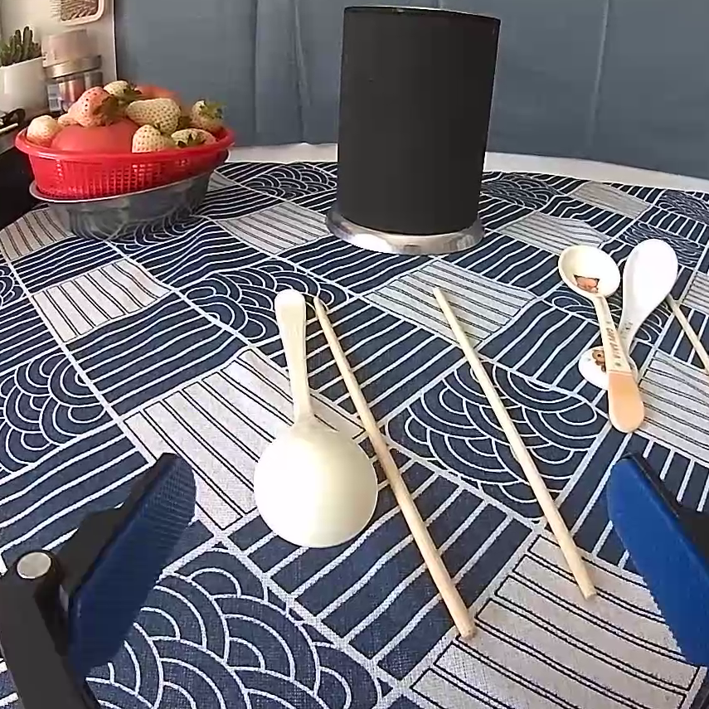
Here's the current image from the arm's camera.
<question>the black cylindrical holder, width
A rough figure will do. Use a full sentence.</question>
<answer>The width across the black cylindrical holder works out to 10 cm.</answer>
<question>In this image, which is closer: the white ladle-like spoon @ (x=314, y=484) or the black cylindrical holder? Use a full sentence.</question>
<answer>In the comparison between the white ladle-like spoon @ (x=314, y=484) and the black cylindrical holder, the closer to the camera is the white ladle-like spoon.</answer>
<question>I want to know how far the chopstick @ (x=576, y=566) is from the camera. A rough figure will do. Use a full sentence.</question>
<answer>The estimated depth of the chopstick @ (x=576, y=566) from the camera is 14 cm.</answer>
